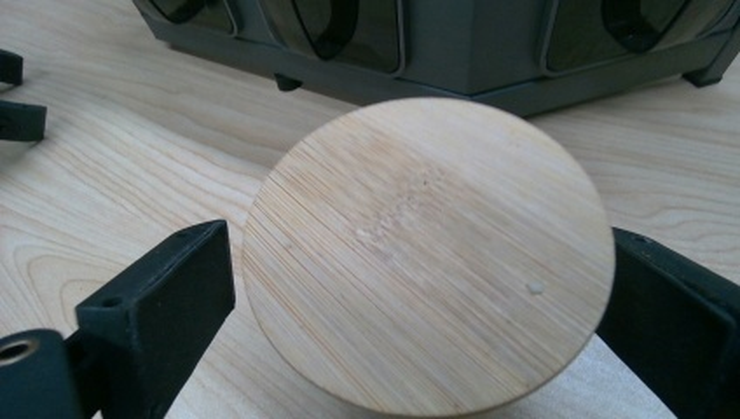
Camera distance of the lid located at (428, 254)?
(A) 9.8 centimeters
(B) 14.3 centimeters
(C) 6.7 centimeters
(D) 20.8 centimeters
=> (C)
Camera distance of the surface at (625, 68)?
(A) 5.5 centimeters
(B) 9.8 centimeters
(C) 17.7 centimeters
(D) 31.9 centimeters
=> (C)
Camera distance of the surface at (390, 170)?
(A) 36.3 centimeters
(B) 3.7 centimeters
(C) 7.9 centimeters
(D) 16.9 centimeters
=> (C)
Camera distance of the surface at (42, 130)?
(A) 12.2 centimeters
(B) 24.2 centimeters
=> (B)
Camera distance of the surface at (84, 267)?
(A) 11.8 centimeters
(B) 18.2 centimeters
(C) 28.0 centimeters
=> (B)
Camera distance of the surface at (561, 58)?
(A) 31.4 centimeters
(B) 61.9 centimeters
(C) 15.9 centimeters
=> (C)
